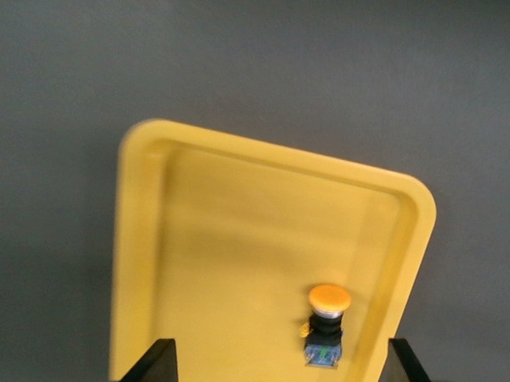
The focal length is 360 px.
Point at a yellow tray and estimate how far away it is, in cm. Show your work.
Location: (233, 223)
Edges: (115, 266), (395, 328)
Apparent size = sqrt((395 - 115)^2 + (328 - 266)^2) = 287 px
Actual size: about 26.6 cm
Depth = focal length * actual size / apparent size = 360 * 26.6 / 287 = 33.4 cm
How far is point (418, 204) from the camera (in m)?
0.29
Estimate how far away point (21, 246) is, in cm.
36.1
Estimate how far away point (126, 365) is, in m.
0.37
